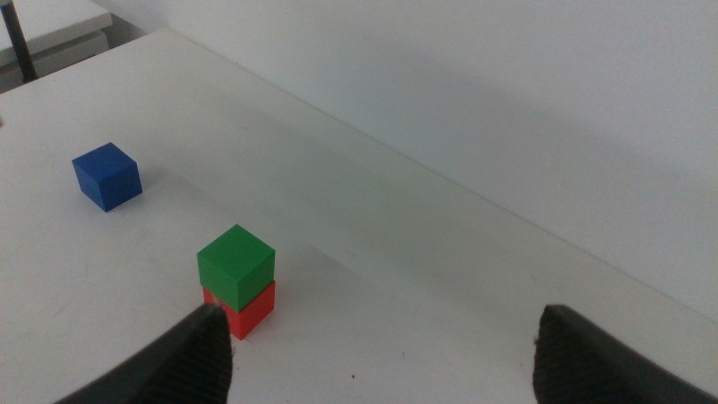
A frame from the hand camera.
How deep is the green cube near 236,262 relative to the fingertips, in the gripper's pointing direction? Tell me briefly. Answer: 0.314 m forward.
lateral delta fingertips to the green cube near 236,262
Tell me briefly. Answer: Maybe 0.118 m left.
